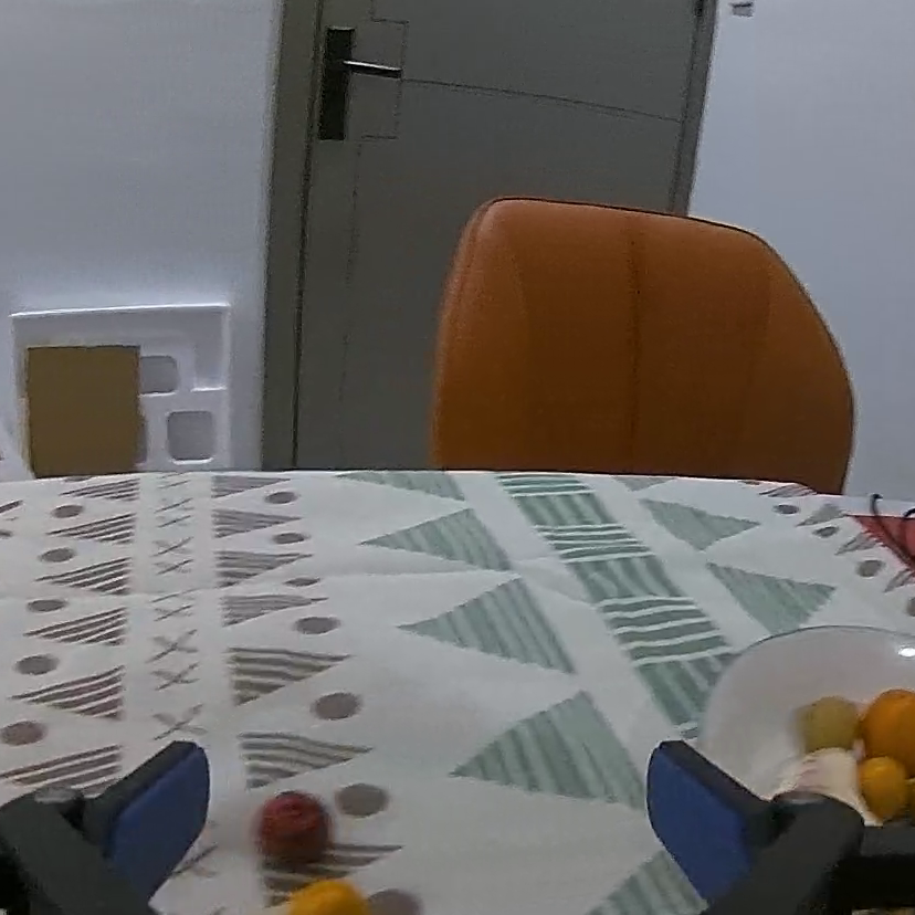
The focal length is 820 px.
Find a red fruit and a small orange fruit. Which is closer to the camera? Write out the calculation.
Red fruit: at (290, 826), depth ≈ 25.1 cm
Small orange fruit: at (904, 726), depth ≈ 29.0 cm
Depths: 25.1 < 29.0
Answer: red fruit
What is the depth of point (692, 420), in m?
0.819
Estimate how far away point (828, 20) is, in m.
1.081
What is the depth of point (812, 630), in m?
0.337
